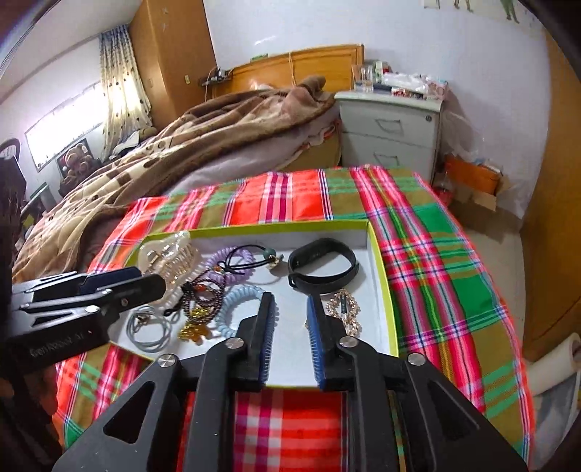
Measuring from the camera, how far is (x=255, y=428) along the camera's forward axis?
11.7 centimetres

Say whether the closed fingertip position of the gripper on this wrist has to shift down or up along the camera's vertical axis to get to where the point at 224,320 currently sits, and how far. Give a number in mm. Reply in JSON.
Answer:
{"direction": "down", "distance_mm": 30}

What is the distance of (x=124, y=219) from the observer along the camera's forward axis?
1.249 feet

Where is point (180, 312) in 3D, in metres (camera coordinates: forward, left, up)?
(0.196, 0.108, -0.068)

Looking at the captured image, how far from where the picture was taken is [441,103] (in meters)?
0.530

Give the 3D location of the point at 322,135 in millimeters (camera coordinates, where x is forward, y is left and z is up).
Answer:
(813, -136, 431)

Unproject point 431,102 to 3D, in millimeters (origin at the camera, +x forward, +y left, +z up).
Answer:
(541, -495, 492)

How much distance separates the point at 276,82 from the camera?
1224 millimetres

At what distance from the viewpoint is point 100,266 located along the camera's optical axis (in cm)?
27.4

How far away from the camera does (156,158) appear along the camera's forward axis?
2.426ft

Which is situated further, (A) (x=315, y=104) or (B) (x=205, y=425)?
(A) (x=315, y=104)

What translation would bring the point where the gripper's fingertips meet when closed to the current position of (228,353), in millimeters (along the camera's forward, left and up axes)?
(-60, 22, -2)

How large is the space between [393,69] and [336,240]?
47.18 inches

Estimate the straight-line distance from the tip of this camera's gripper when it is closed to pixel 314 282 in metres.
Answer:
0.057

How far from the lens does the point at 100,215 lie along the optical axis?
0.407m

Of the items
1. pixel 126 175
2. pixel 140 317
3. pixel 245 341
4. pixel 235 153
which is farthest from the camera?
pixel 126 175

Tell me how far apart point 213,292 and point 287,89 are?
1.114 metres

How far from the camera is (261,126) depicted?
644mm

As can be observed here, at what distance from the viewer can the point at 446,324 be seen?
0.146 metres

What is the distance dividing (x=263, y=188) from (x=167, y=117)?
2050 mm

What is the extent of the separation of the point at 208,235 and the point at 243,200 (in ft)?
0.308

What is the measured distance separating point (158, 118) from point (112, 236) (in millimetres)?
2203

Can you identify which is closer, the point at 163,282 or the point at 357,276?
the point at 163,282

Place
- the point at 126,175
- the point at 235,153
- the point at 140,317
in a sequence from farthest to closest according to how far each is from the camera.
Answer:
the point at 126,175
the point at 235,153
the point at 140,317

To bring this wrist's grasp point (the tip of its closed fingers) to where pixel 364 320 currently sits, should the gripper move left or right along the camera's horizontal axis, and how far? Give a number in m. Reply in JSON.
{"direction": "right", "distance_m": 0.060}

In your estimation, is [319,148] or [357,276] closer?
[357,276]

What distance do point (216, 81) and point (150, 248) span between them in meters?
1.911
